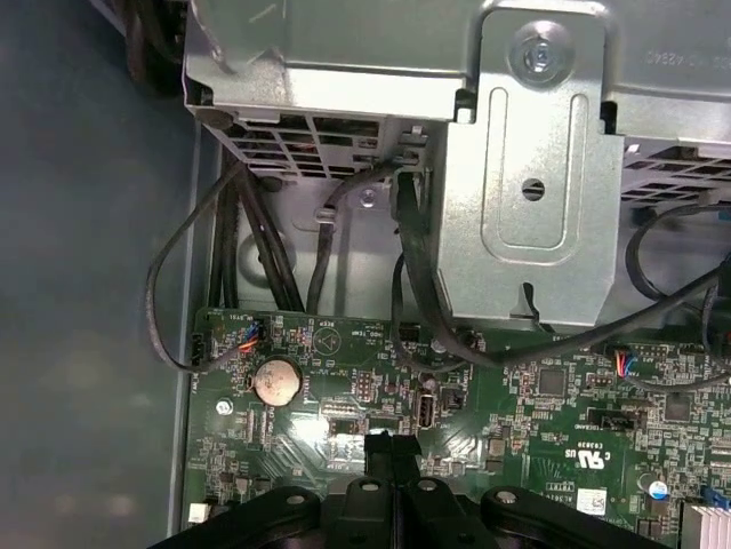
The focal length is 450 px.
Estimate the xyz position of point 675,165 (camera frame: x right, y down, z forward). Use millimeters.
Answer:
(103, -38, 149)

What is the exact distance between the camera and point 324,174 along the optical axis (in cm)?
20.3

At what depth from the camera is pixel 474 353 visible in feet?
0.540

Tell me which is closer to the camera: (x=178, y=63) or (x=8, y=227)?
(x=8, y=227)

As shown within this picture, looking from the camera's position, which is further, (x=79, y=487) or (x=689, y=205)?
(x=689, y=205)

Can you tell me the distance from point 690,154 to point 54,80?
0.179 meters

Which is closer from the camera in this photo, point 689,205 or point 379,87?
point 379,87

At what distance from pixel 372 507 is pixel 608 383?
150 millimetres

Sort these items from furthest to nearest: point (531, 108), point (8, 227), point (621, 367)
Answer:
point (621, 367)
point (531, 108)
point (8, 227)

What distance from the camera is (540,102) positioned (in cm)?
12.2

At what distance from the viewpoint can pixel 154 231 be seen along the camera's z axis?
165mm

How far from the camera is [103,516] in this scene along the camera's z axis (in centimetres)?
14.5

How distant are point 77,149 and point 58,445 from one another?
0.260 ft

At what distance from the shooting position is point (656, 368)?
0.204 m

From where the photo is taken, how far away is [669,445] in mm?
204

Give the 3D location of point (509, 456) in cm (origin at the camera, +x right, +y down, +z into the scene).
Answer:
(6.6, 8.0, 20.5)

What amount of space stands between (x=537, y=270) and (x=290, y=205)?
0.134 meters

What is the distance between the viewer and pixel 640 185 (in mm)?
179

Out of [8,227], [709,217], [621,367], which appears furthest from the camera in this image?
[709,217]

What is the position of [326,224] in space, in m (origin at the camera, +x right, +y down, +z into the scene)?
(-0.019, -0.027, 0.219)

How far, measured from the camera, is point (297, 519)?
0.328 ft

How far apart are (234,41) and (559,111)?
89mm

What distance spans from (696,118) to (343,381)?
0.521 feet
